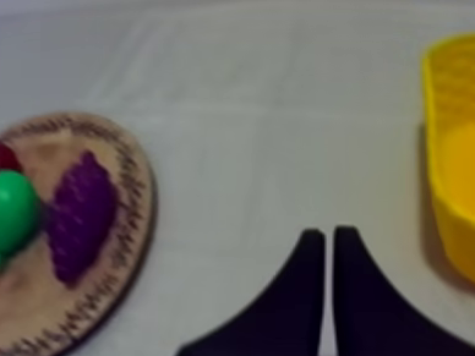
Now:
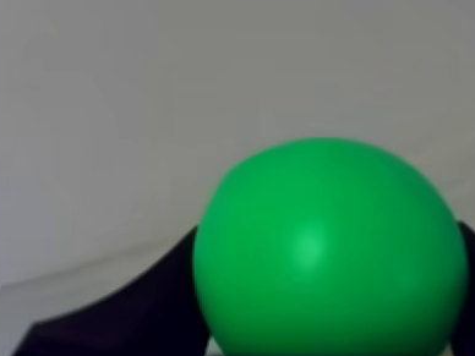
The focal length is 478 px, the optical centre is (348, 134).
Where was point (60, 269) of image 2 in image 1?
[115, 0]
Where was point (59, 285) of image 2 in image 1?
[109, 9]
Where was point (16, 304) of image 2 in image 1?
[61, 17]
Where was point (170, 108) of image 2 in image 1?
out of view
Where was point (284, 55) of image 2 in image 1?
out of view
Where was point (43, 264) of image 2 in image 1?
out of view
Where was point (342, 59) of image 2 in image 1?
out of view
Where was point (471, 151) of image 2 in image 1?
out of view
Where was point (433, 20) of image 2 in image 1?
out of view
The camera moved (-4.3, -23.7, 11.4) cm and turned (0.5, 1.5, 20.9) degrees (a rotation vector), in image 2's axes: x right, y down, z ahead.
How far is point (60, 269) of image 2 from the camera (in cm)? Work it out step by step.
In image 1: (115, 0)
Lens distortion: too large to triangulate
Depth ≈ 53.1 cm
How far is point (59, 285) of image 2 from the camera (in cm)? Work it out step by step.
In image 1: (109, 9)
Lens distortion: too large to triangulate
Depth ≈ 51.7 cm
